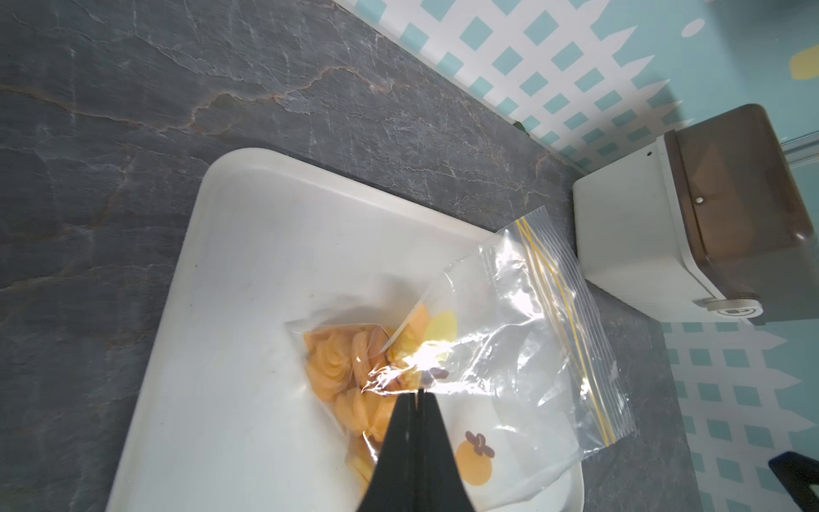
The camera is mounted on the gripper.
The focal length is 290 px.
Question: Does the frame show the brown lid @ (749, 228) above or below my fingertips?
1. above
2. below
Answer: 1

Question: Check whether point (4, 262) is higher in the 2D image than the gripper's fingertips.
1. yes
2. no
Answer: 1

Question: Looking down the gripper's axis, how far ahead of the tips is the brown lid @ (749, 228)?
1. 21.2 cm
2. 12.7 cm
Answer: 1

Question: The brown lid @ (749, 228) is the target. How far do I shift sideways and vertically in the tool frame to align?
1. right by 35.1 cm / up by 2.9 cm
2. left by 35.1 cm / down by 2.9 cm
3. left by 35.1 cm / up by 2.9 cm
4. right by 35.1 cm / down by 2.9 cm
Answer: 4

